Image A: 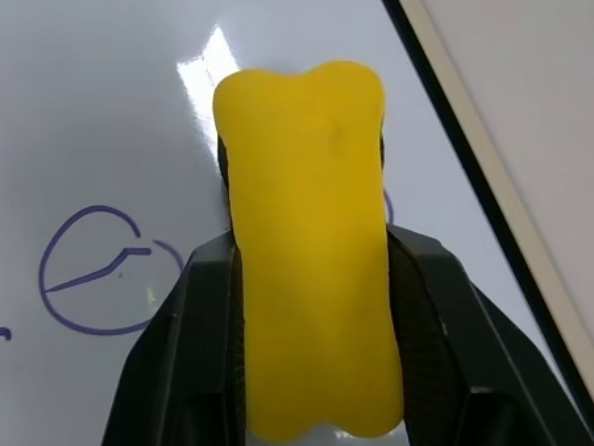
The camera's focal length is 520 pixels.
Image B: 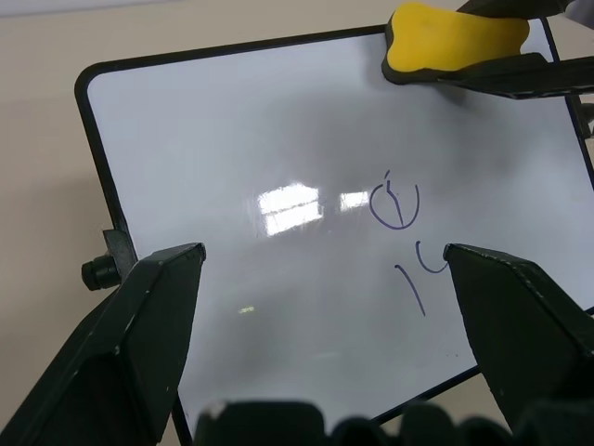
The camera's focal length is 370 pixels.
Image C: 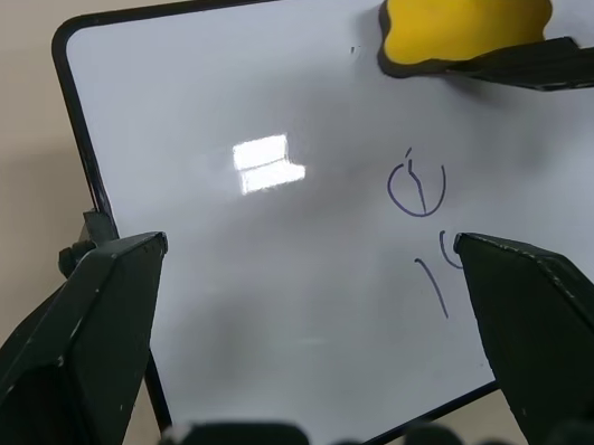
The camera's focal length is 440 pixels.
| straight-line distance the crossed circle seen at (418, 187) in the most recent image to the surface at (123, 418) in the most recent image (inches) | 6 |
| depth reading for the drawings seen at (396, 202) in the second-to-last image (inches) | 8 |
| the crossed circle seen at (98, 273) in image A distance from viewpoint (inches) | 5 |
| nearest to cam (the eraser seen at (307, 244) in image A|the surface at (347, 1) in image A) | eraser seen at (307, 244) in image A |
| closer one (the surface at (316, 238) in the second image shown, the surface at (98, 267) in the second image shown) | surface at (98, 267) in the second image shown |
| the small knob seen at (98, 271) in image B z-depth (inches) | 6 |
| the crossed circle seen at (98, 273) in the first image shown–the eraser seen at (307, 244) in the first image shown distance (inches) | 2 |
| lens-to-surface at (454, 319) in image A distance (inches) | 3 |
